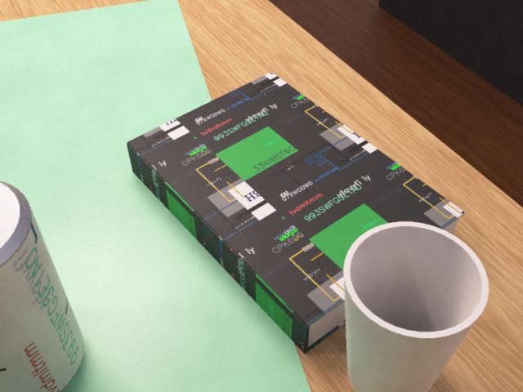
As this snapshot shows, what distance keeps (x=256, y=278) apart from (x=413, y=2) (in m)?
1.763

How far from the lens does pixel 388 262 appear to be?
1.104 feet

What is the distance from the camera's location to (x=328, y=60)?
1.903ft

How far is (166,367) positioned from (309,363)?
0.083 metres

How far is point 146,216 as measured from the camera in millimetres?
451

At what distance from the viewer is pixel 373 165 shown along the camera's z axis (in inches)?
17.37

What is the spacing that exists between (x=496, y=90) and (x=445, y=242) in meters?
1.618

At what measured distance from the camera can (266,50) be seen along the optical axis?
0.593 metres

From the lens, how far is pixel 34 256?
0.972ft

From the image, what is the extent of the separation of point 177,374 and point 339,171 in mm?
171

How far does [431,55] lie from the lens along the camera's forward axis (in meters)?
1.918

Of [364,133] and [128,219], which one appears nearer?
[128,219]

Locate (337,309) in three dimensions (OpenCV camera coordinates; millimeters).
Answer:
(44, 66, 372)

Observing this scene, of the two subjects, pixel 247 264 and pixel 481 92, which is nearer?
pixel 247 264

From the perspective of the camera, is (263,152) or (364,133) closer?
(263,152)

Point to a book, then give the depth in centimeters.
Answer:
(281, 197), 42.2 centimeters

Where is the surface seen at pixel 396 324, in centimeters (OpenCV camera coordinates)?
(7.8, 7.4, 37.0)

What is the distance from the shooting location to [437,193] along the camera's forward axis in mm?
422
